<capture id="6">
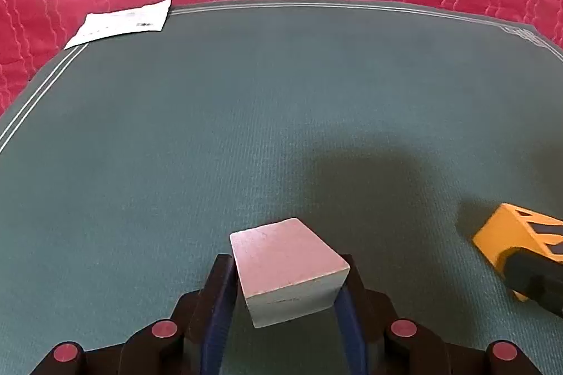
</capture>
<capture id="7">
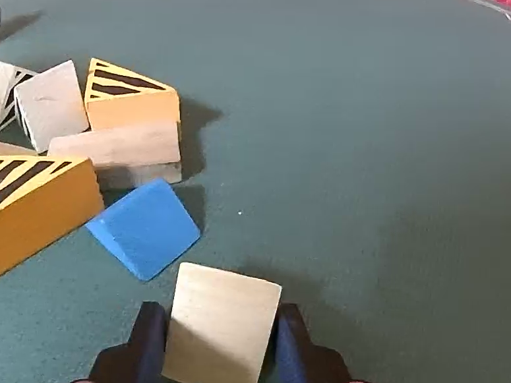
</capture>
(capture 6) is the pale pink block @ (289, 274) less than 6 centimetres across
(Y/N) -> Y
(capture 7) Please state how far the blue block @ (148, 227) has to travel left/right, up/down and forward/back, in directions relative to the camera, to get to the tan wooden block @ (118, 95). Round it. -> left: 2 centimetres, up: 5 centimetres, forward: 2 centimetres
